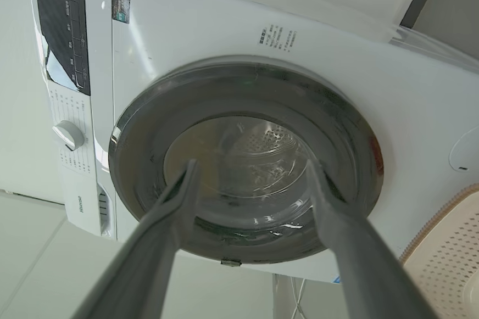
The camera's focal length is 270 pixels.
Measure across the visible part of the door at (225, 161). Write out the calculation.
True size ≈ 45.7 cm
Edge pixels: (108, 160), (376, 164)
Size in the image = √((376 - 108)² + (164 - 160)²) = 268 px
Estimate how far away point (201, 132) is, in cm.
52.1
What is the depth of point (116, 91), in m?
0.44
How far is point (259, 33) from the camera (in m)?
0.38
